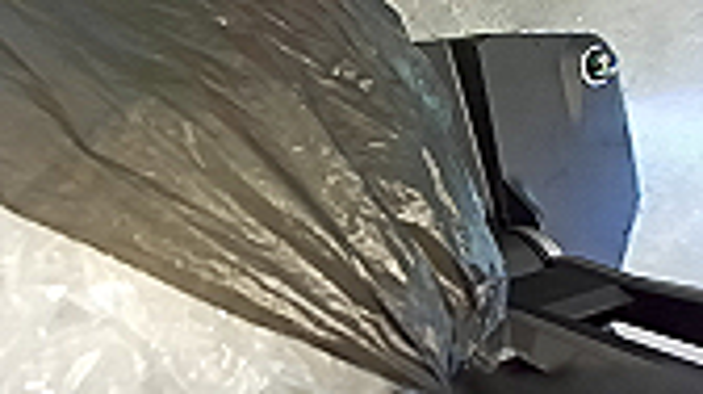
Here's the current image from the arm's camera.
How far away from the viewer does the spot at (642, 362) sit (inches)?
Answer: The depth is 7.6 in.
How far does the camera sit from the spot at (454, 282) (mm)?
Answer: It's about 150 mm away.
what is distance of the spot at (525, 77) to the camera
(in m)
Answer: 0.506 m from the camera.
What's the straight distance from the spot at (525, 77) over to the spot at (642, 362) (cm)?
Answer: My estimate is 40.6 cm.
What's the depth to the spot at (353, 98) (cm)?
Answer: The spot at (353, 98) sits about 16.1 cm away.
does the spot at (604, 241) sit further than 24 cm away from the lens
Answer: Yes.
